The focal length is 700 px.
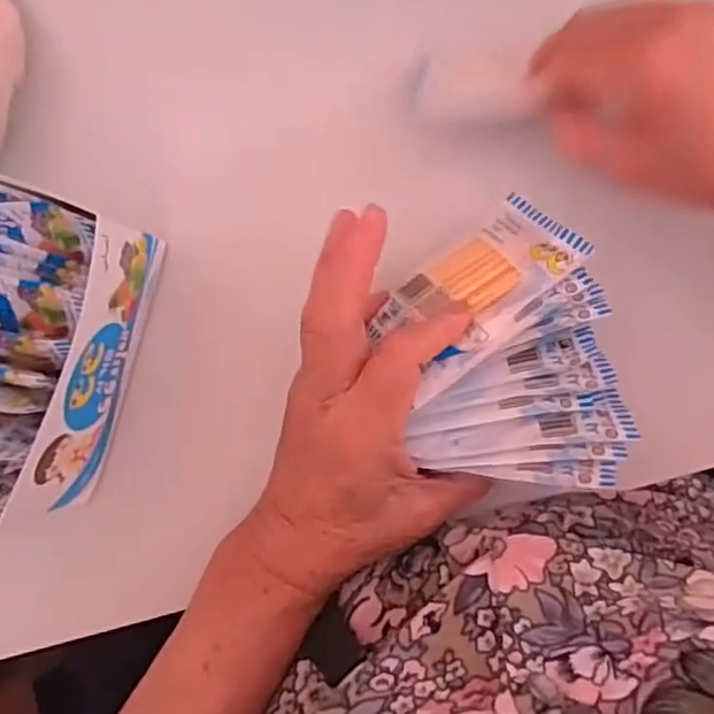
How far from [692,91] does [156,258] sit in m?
0.258

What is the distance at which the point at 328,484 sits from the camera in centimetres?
30.6

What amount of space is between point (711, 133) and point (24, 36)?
1.127 feet

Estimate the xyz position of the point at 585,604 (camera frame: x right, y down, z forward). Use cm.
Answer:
(8.8, 9.1, 27.8)

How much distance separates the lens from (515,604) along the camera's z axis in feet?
0.876

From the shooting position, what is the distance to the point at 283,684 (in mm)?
323

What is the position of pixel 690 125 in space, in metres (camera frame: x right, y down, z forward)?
(0.127, -0.089, 0.250)

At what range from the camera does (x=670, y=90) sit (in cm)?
24.5

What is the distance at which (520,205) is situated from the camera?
0.336m

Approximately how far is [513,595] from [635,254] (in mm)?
207

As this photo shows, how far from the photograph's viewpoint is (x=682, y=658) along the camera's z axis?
238mm

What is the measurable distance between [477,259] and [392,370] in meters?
0.075

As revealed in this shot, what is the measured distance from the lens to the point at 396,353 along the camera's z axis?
0.934 feet

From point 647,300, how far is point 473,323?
0.440ft

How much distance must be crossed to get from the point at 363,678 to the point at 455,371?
0.395 ft

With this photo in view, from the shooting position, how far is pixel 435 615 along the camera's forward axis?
28.0 centimetres

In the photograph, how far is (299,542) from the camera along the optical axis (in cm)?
31.5

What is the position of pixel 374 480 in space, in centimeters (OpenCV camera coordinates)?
(0.8, 4.8, 30.1)
